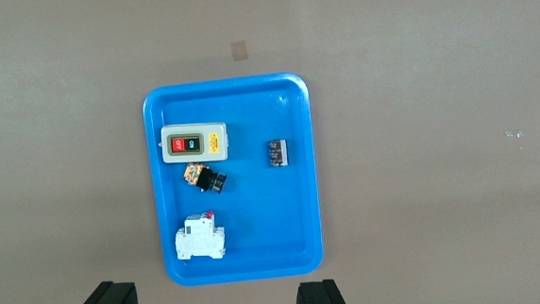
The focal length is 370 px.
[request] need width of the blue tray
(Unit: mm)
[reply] 260mm
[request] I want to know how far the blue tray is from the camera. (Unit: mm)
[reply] 620mm
